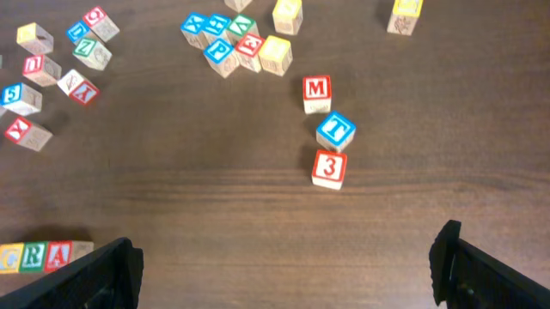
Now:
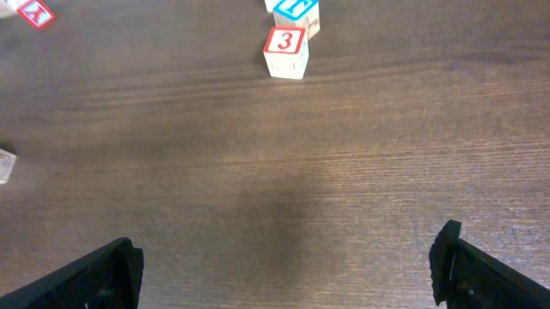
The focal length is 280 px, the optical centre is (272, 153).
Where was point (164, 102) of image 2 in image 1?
[221, 200]
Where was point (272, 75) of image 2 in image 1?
[314, 183]
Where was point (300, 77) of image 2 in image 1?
[338, 187]
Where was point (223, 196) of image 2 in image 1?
[282, 294]
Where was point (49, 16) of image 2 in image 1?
[94, 93]
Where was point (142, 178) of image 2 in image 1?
[211, 273]
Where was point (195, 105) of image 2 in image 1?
[249, 206]
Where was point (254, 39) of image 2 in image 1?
[296, 142]
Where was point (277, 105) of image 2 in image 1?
[320, 213]
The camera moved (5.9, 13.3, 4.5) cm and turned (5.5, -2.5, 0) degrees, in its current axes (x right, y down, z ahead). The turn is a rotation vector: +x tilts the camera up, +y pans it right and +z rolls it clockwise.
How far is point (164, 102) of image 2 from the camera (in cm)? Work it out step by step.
Match in image 1: (221, 200)
Lens distortion: small
Without the rotation = (221, 200) rotated by (-5.5, 2.5, 0) degrees = (233, 228)
Shift in y = 228 - 102 = 126 px
Pixels from centre = 228 - 153 = 75 px
Depth = (focal length * move down - pixels from centre * move ahead) / shift = (280 * 13.3 - 75 * 4.5) / 126 = (3724 - 337.5) / 126 = 3386.5 / 126 = 26.9 cm
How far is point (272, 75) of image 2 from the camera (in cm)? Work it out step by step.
Match in image 1: (314, 183)
Lens distortion: small
Without the rotation = (314, 183) rotated by (-5.5, 2.5, 0) degrees = (327, 211)
Shift in y = 211 - 75 = 136 px
Pixels from centre = 211 - 153 = 58 px
Depth = (focal length * move down - pixels from centre * move ahead) / shift = (280 * 13.3 - 58 * 4.5) / 136 = (3724 - 261) / 136 = 3463 / 136 = 25.5 cm
